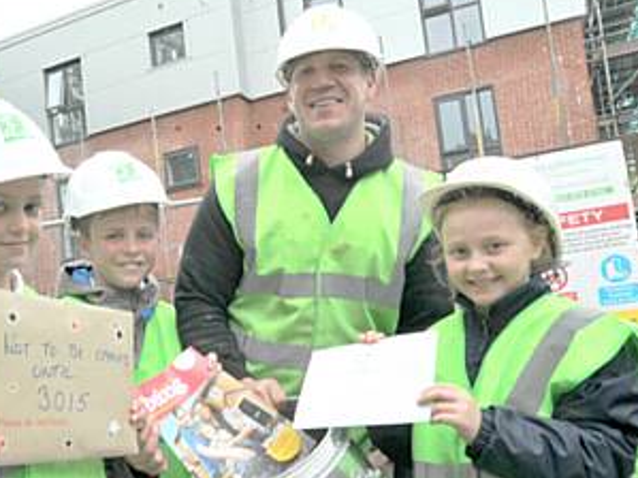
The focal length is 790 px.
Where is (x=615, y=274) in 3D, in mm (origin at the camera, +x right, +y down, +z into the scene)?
(2160, 272, 6223)

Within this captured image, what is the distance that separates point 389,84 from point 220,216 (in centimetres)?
1695

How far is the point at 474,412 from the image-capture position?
1569 mm

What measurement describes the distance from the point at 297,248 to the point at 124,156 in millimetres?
605

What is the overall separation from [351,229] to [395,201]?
0.16 metres

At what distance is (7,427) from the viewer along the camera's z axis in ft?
4.58

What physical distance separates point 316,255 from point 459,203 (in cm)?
40

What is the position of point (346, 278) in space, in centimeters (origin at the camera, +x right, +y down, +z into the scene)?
(7, 10, 208)

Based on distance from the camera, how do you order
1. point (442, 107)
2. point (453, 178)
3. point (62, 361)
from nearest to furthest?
1. point (62, 361)
2. point (453, 178)
3. point (442, 107)

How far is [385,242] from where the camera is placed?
2097 mm

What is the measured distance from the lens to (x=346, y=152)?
2.19m

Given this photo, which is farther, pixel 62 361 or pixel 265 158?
pixel 265 158

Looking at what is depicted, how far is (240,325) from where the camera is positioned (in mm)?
2158

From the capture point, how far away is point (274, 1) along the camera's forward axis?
19257 mm

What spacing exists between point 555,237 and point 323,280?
0.56m

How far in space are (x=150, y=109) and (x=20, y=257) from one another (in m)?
19.0

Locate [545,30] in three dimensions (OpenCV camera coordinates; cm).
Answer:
(444, -414, 1696)

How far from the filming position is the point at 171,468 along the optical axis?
1.95 metres

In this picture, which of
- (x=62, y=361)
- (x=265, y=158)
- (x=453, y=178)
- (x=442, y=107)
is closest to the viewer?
(x=62, y=361)

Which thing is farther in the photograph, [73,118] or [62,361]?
[73,118]

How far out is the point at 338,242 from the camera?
6.83 ft

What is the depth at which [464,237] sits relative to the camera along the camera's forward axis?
185cm
